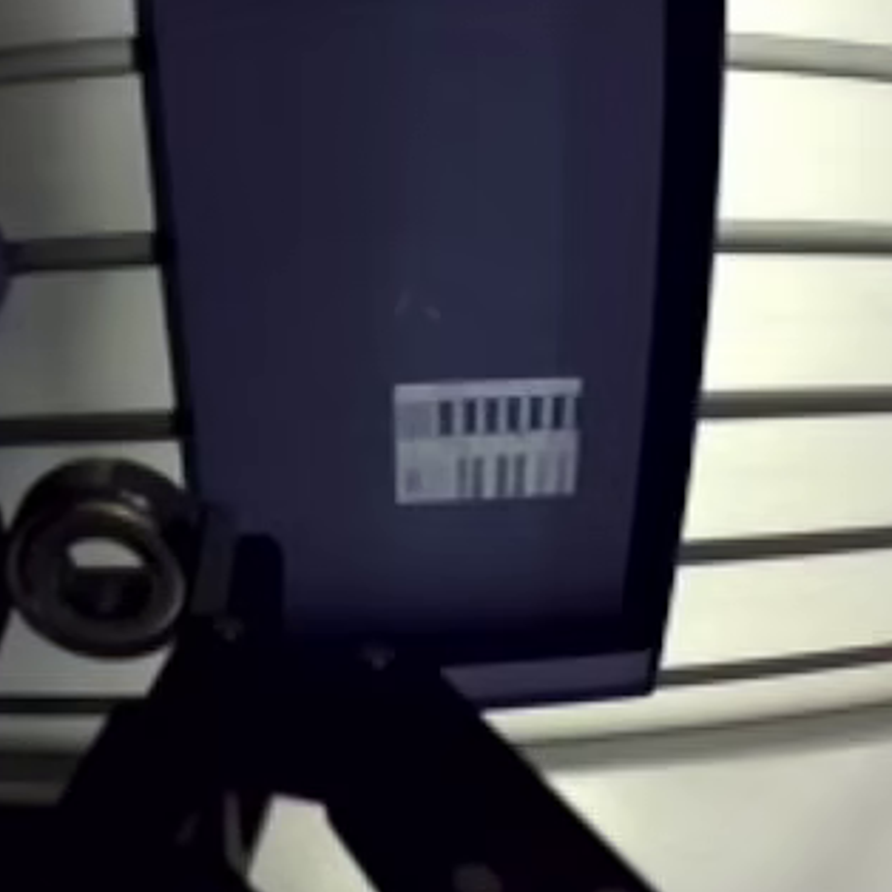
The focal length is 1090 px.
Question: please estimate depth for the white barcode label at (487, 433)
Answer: 11 inches

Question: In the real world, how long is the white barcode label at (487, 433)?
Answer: 2 inches

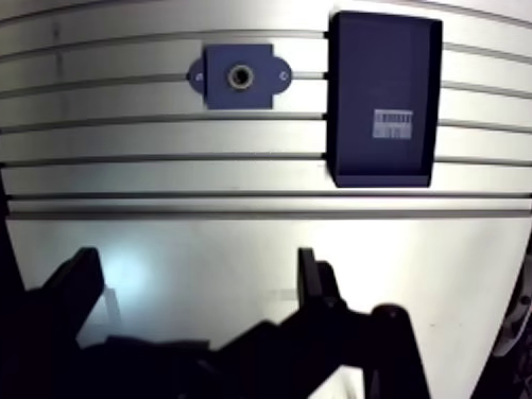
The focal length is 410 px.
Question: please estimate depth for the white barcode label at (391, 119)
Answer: 19 inches

